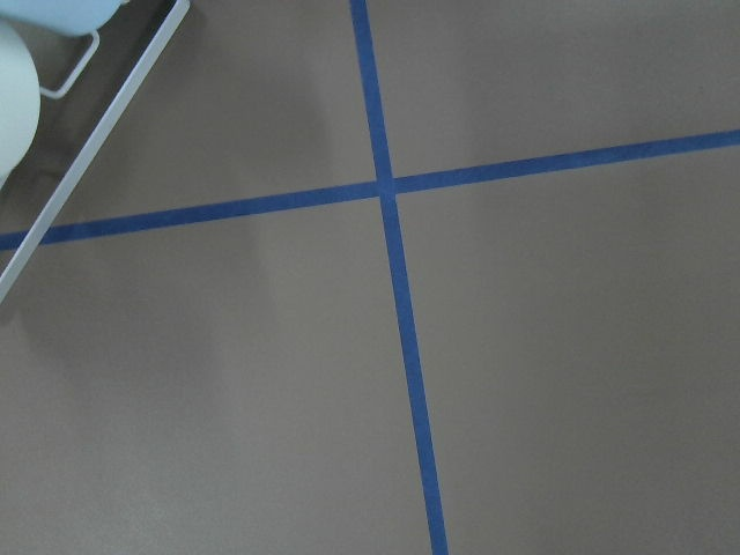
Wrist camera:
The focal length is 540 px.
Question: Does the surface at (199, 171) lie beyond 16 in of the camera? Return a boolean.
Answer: False

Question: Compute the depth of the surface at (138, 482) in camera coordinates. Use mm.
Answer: 330 mm

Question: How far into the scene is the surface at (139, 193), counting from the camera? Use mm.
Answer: 324 mm

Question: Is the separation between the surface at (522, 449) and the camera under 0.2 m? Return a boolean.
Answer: False

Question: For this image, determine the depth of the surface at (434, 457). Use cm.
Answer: 33.7 cm

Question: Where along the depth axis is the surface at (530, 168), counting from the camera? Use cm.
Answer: 33.3 cm

